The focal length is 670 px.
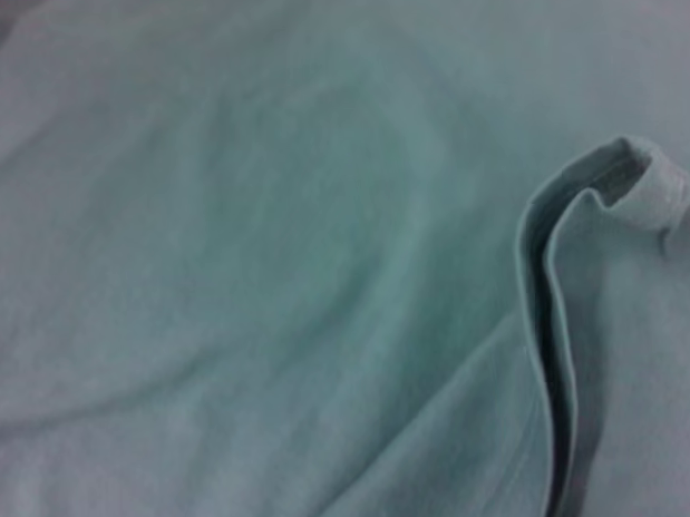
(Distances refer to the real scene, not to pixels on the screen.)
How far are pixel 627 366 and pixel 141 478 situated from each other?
15.5 centimetres

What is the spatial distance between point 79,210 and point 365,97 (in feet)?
0.365

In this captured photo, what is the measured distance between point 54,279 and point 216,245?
0.052 meters

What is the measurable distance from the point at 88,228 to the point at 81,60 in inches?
2.86

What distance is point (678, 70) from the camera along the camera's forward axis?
0.270m

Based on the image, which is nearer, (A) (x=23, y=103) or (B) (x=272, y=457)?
(B) (x=272, y=457)

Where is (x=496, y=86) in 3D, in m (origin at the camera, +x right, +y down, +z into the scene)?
(0.059, -0.067, 0.263)

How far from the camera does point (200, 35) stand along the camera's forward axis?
0.268 meters

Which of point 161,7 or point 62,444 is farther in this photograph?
point 161,7

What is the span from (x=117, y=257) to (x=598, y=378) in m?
0.162

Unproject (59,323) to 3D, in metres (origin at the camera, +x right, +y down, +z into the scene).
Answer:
(-0.089, 0.020, 0.214)

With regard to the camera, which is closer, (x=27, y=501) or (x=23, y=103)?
(x=27, y=501)

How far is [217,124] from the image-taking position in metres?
0.251

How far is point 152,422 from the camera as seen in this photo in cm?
20.3

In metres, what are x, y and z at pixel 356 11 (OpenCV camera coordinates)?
(0.005, -0.101, 0.277)

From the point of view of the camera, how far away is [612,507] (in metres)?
0.203

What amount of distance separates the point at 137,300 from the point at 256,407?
5.3 cm

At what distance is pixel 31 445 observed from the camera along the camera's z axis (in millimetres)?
199

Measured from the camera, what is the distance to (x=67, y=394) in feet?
0.669

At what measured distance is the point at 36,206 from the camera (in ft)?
0.764

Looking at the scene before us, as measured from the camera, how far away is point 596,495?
0.204 m
